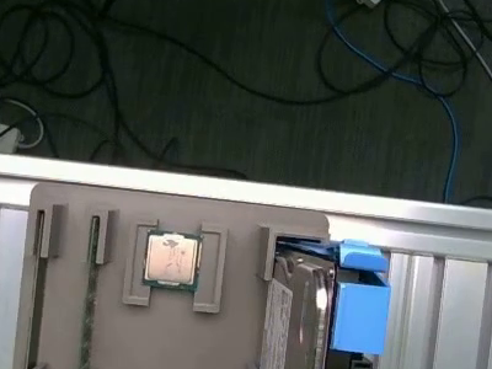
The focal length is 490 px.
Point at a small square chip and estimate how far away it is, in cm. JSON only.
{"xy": [172, 252], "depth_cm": 32.1}
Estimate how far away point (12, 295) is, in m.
0.338
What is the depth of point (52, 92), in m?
1.150
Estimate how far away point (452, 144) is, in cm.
113.4
